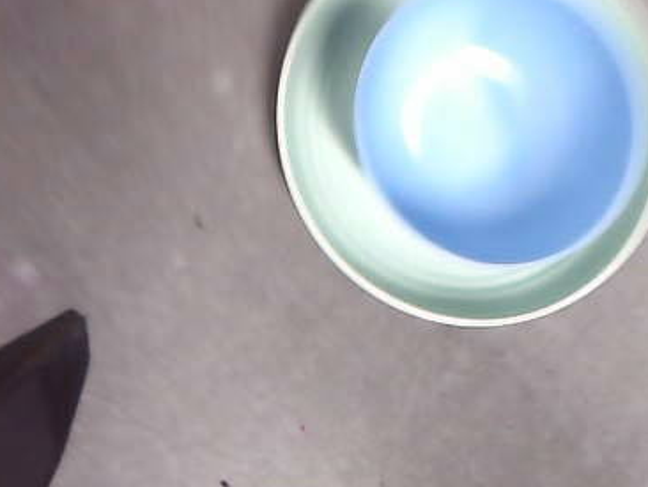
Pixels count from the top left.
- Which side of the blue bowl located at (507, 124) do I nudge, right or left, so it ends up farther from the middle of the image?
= left
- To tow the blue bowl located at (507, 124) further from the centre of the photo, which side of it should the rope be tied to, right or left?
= right
